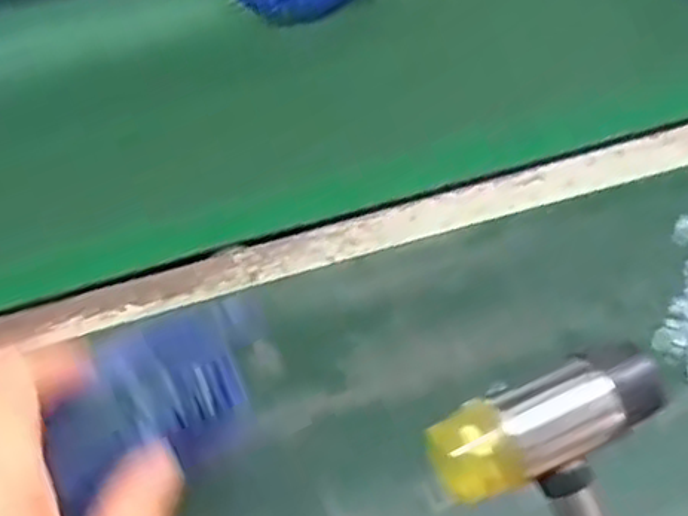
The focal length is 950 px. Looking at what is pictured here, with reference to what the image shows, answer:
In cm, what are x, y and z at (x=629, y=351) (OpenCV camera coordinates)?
(7.2, 2.4, 24.4)

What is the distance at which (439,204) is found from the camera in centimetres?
52.7

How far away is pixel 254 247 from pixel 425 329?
0.321ft

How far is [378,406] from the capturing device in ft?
1.438

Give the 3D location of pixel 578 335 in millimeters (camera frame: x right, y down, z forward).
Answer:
(115, 38, 474)

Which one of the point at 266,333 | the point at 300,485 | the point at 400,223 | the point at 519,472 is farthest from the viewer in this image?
the point at 400,223

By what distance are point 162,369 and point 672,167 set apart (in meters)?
0.307

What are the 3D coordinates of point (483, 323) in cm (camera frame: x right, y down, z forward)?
(6.8, 3.3, 47.2)

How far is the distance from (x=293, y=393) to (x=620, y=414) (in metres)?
0.218

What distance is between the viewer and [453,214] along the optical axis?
52.4cm

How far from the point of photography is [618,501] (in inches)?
16.02

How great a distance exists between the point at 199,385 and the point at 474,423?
216 mm

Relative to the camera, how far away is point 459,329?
0.470 metres

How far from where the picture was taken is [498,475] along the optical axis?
0.234m

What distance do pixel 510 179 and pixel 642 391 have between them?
31.2 centimetres

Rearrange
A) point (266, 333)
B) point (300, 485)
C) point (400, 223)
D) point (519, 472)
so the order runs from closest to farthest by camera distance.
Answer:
point (519, 472) < point (300, 485) < point (266, 333) < point (400, 223)

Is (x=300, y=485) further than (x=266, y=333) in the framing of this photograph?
No

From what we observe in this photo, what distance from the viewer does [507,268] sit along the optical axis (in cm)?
50.0

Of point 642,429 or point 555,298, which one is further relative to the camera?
point 555,298

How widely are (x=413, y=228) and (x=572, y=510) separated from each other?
0.919 ft

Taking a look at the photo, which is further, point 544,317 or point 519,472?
point 544,317

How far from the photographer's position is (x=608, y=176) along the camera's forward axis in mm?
544

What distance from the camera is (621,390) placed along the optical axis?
0.240 meters
